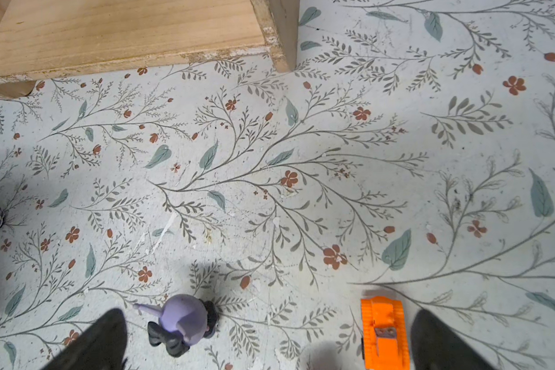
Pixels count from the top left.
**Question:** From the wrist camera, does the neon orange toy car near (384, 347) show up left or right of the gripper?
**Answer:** right

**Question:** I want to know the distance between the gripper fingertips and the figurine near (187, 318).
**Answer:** 0.15 m

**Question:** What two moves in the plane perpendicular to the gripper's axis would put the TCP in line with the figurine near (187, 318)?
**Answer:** left by 0.06 m, then down by 0.11 m

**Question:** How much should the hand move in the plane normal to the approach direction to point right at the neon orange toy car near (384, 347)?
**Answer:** right by 0.08 m, then down by 0.10 m

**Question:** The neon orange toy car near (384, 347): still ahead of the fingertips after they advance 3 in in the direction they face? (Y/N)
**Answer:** N

